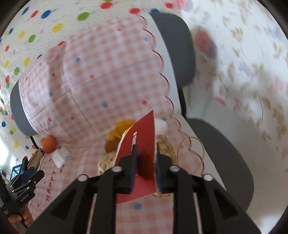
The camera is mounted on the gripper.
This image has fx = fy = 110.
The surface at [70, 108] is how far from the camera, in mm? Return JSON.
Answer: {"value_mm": 294}
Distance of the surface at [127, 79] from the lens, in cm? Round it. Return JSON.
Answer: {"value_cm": 28}
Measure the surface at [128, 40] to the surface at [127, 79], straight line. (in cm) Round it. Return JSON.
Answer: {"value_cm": 11}
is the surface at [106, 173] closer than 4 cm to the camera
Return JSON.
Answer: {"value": false}
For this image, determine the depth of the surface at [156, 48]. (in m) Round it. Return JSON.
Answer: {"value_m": 0.25}
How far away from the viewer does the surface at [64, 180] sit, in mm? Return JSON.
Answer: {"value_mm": 211}
